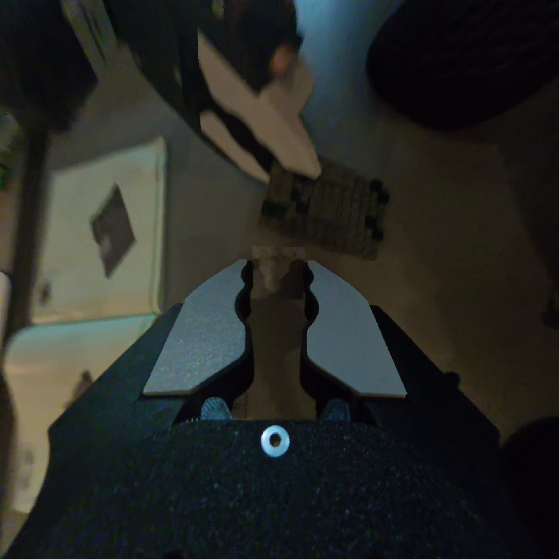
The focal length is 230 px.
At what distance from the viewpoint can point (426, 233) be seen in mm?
182

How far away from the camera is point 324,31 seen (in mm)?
236

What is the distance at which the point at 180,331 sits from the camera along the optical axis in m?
0.08

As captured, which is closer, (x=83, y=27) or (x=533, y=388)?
(x=83, y=27)

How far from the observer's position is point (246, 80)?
120 mm

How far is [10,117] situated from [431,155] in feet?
1.81

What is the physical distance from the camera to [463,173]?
18.1 cm

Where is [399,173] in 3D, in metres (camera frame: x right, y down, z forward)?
(0.100, -0.088, 0.194)

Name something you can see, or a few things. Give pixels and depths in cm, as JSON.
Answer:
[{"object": "small pale grey brick", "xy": [269, 269], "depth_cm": 14.5}]

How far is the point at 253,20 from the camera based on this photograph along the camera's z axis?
120mm

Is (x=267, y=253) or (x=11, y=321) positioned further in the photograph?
(x=11, y=321)

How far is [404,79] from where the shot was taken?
19.0 cm

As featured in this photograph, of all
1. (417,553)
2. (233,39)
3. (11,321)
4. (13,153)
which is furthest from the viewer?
(13,153)

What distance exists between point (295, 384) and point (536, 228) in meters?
0.21

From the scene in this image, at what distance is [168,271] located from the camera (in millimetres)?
241

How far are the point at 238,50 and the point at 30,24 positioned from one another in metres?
0.09

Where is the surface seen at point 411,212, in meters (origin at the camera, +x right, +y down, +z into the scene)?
(0.105, -0.053, 0.187)

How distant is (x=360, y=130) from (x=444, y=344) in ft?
0.62
